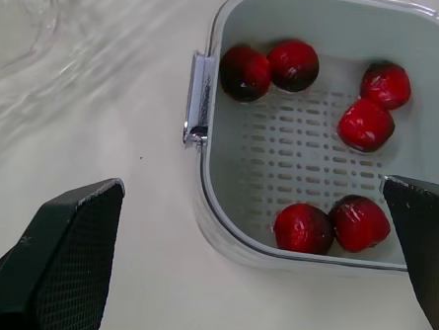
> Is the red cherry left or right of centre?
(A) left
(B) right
(B) right
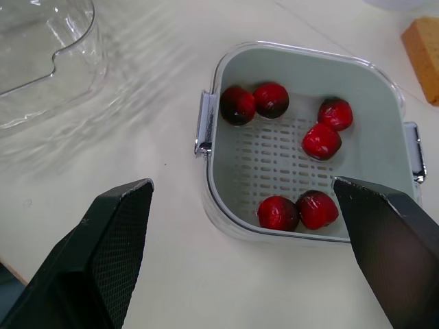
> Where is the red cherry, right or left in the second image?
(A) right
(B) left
(A) right
